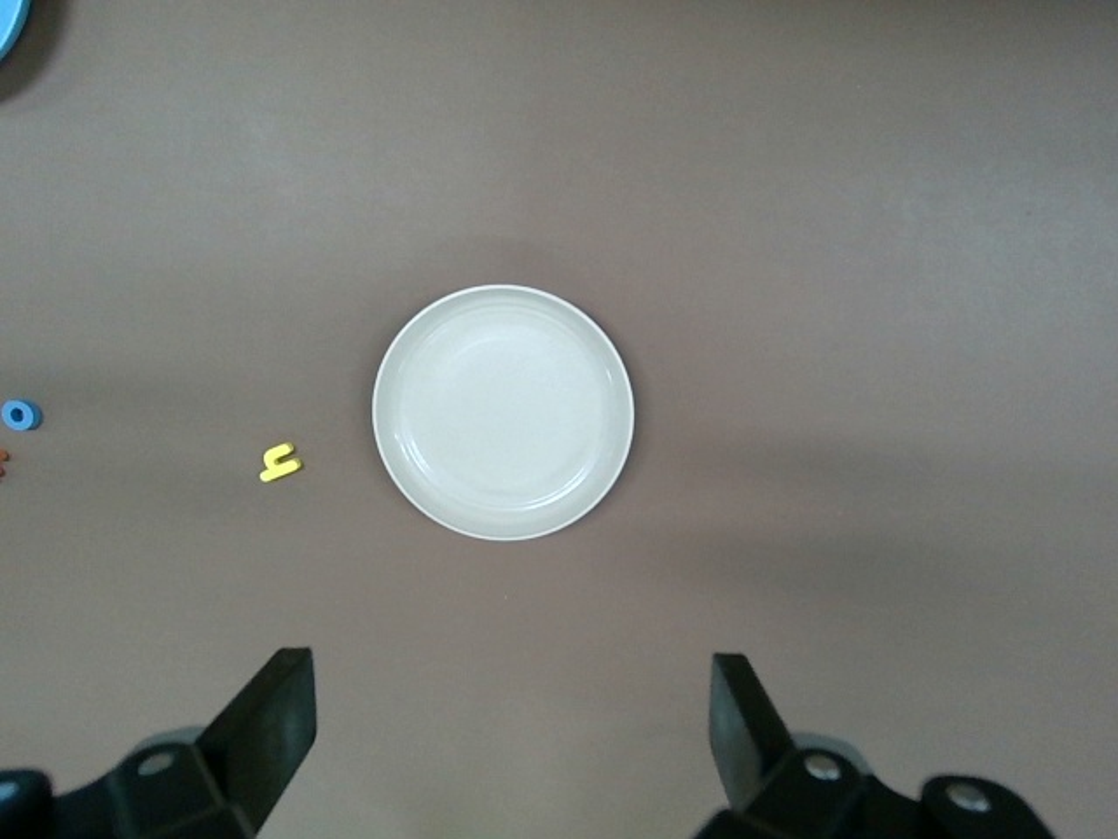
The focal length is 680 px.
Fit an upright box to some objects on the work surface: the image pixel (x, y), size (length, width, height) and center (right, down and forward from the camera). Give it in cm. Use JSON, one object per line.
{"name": "white plate", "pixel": [500, 411], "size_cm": [19.4, 19.4, 2.1], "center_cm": [-4.3, -0.3, 52.9]}

